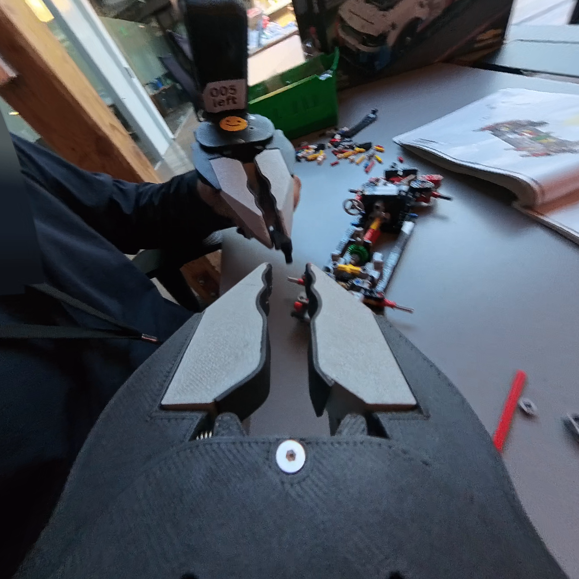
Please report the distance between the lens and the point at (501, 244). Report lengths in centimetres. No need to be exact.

Looks like 24 cm.

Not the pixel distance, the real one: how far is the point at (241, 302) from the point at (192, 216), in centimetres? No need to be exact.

Straight line: 34 cm.

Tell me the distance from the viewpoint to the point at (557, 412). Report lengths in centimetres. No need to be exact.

About 15 cm from the camera.

